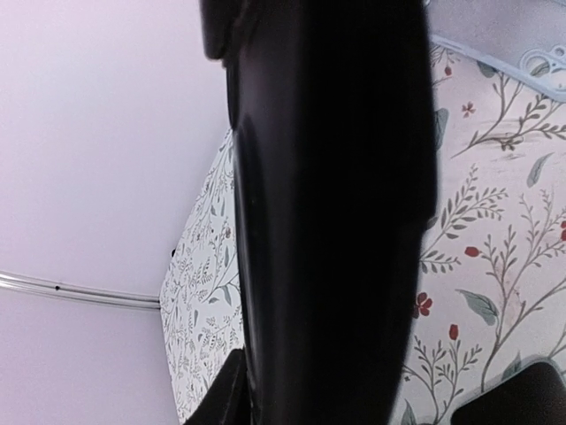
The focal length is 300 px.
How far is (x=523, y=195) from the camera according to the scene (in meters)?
0.131

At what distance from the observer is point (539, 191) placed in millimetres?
123

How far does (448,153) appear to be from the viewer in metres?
0.177

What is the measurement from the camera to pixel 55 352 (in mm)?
500

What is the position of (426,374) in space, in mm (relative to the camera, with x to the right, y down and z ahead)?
(93, 105, 156)

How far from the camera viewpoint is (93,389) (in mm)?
493

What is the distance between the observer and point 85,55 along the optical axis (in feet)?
1.200

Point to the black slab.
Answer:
(326, 204)

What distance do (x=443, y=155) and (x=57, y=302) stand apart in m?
0.842

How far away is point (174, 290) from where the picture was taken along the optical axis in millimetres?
612

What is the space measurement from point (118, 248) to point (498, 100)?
71.3cm

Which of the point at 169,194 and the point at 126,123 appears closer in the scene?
the point at 126,123

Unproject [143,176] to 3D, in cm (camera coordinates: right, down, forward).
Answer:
(-26.4, -6.1, 54.1)

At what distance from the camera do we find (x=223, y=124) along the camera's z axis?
532mm

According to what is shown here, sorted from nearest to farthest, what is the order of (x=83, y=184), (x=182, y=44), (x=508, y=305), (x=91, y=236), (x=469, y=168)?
(x=508, y=305) < (x=469, y=168) < (x=182, y=44) < (x=83, y=184) < (x=91, y=236)

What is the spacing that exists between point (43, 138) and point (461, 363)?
2.079 ft

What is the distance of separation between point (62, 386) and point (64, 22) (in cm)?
69.5

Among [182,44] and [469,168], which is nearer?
[469,168]
